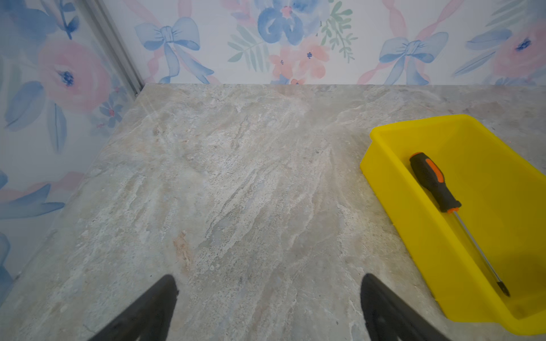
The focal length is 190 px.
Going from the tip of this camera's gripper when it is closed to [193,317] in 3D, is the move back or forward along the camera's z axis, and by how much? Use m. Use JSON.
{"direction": "forward", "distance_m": 0.127}

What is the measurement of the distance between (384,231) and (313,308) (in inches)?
5.62

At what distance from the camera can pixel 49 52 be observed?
329 millimetres

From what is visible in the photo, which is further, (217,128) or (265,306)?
(217,128)

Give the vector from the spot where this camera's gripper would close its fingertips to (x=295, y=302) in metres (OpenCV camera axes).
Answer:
(0.032, 0.094, 0.134)

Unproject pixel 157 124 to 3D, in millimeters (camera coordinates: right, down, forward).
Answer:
(-242, -98, 413)

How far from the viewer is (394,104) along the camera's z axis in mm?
443

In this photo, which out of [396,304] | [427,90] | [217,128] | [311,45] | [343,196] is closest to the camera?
[396,304]

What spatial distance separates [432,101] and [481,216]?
0.923ft

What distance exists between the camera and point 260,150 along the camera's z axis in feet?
1.200

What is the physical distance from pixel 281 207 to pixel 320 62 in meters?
0.364

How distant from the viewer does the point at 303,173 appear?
0.335 m

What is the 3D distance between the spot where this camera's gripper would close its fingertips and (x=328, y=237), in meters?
0.199

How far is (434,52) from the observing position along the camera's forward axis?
17.76 inches

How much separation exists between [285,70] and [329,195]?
33.1 cm

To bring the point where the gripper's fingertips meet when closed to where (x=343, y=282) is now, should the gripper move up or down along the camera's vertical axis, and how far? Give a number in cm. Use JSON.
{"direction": "down", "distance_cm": 7.7}

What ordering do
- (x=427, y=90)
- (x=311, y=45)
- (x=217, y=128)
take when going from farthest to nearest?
(x=427, y=90)
(x=311, y=45)
(x=217, y=128)

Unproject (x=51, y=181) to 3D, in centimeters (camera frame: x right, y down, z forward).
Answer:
(-38.6, 1.3, 33.9)

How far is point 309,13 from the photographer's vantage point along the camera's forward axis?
1.321ft

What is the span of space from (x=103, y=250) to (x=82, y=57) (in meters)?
0.371

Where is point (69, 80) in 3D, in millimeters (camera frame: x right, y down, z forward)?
(-379, -164, 363)

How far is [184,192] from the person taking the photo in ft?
1.035

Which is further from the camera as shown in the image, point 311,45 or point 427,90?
point 427,90

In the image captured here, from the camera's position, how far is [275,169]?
340 mm

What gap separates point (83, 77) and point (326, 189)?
0.520 metres

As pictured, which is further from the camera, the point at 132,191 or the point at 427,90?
the point at 427,90

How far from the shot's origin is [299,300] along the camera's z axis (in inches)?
9.03
